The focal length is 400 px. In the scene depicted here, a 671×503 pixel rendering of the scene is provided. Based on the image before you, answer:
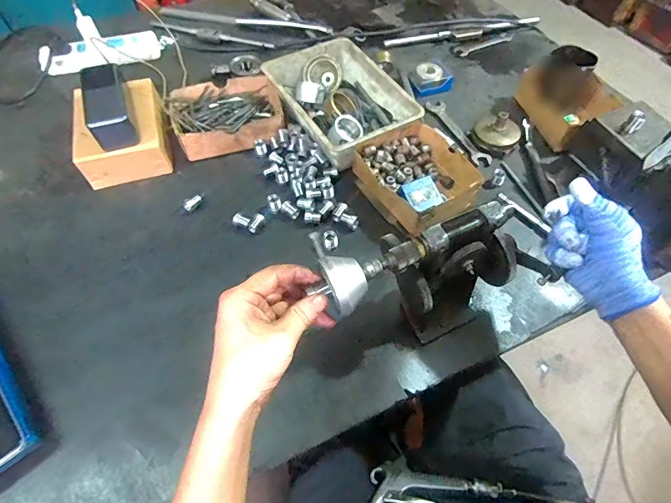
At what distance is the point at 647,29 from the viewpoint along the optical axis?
6.573ft

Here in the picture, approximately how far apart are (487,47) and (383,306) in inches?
26.56

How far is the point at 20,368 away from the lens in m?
0.454

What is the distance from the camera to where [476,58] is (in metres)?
0.820

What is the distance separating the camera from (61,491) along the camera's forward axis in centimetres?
40.1

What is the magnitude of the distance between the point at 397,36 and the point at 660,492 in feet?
3.907

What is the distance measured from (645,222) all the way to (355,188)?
0.414m

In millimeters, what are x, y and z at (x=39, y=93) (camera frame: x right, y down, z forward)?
(-535, -287, 747)

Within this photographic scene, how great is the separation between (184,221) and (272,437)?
0.330 metres

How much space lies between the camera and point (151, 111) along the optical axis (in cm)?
63.6

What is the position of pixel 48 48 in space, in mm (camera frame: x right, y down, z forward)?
(-517, -369, 743)

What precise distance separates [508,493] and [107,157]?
710mm

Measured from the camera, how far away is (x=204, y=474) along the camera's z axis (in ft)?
0.886

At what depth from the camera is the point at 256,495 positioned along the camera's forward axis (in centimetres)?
91.2

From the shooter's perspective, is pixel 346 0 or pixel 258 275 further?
pixel 346 0

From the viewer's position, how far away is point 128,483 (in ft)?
1.320

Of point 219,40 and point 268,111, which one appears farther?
point 219,40

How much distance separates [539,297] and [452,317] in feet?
0.430

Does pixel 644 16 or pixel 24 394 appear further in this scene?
pixel 644 16

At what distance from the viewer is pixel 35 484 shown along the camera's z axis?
40.1cm

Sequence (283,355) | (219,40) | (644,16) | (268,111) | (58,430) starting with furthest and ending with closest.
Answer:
(644,16), (219,40), (268,111), (58,430), (283,355)

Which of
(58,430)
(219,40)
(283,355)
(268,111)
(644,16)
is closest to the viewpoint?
(283,355)

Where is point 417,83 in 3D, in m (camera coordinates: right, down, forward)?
(0.156, -0.318, 0.738)
